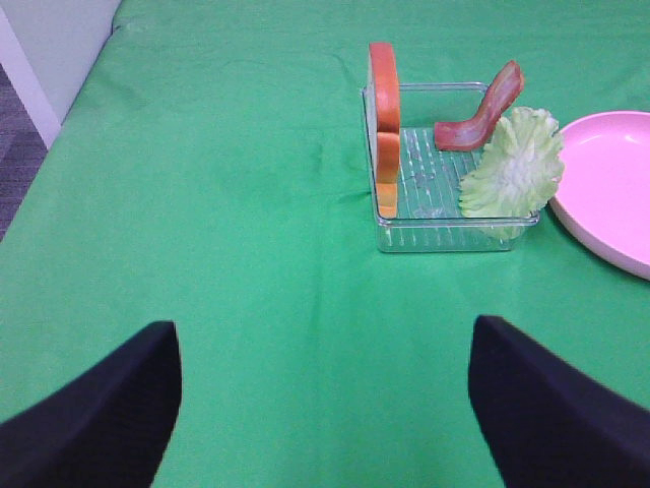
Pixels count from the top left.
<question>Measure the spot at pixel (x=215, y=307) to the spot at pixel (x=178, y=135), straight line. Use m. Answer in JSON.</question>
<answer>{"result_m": 0.226}</answer>
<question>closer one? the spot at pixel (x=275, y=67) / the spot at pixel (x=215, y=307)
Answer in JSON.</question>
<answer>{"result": "spot at pixel (x=215, y=307)"}</answer>
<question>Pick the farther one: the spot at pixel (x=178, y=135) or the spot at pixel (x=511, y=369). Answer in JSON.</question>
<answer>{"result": "spot at pixel (x=178, y=135)"}</answer>
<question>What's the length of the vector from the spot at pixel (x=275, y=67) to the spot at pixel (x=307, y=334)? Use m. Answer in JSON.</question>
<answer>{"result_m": 0.376}</answer>
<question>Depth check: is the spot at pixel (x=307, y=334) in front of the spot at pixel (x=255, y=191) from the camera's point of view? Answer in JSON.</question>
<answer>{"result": true}</answer>
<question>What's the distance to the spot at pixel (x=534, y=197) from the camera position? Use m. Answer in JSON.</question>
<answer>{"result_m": 0.411}</answer>
